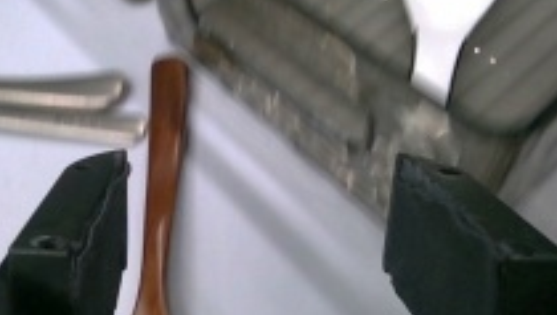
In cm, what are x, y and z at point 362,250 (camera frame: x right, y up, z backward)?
(2.6, -3.0, -19.3)

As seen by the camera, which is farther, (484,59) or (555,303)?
(484,59)

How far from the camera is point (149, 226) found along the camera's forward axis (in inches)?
7.51

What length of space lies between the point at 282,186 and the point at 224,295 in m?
0.044

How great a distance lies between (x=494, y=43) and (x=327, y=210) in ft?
0.313

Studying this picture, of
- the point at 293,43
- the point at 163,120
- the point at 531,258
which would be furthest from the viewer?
the point at 163,120

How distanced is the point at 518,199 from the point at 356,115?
2.52 inches

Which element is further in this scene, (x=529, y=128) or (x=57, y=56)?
(x=57, y=56)

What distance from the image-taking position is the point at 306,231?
0.648ft

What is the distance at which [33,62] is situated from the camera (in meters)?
0.248

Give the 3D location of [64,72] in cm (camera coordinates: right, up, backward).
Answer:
(-9.4, 3.7, -24.3)

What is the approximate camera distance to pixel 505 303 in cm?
7.4

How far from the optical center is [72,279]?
0.068 metres

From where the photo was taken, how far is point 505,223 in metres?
0.080

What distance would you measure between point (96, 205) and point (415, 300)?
5.3cm

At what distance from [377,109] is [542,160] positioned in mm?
50

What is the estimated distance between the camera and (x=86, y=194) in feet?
0.274

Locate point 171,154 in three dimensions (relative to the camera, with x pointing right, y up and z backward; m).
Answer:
(-0.040, 0.001, -0.208)

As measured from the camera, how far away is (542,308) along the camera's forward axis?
75mm

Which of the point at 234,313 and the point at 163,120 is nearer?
the point at 234,313

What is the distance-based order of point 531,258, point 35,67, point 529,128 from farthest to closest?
1. point 35,67
2. point 529,128
3. point 531,258

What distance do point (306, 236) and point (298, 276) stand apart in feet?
0.046

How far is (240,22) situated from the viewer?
0.180m
